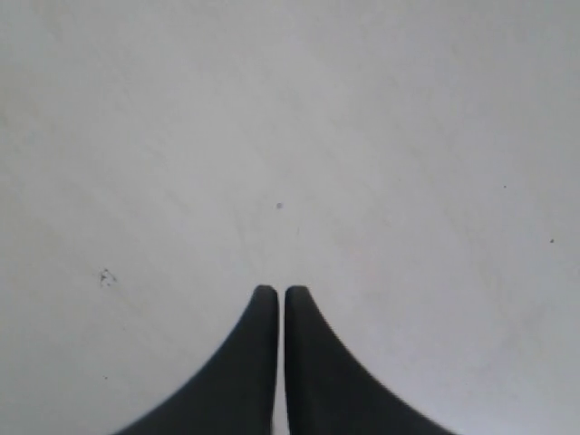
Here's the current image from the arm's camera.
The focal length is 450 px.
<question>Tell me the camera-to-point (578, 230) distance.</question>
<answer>42.3 centimeters</answer>
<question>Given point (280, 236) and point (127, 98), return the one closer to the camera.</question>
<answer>point (127, 98)</answer>
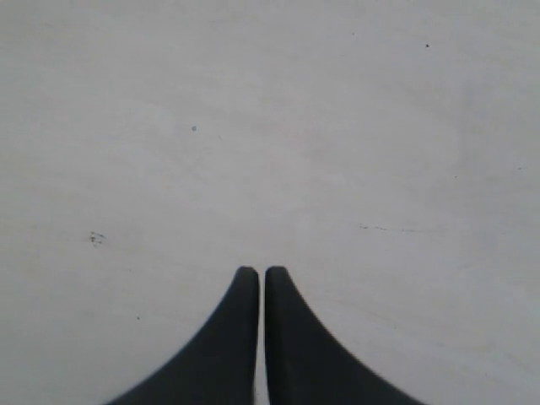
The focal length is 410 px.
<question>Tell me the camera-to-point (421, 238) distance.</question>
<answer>37.6 centimeters</answer>
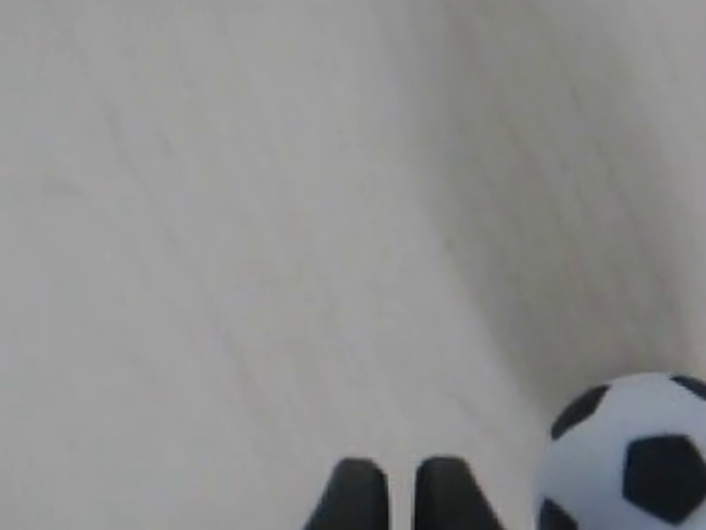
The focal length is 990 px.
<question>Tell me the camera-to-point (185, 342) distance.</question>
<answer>16.0 centimeters</answer>
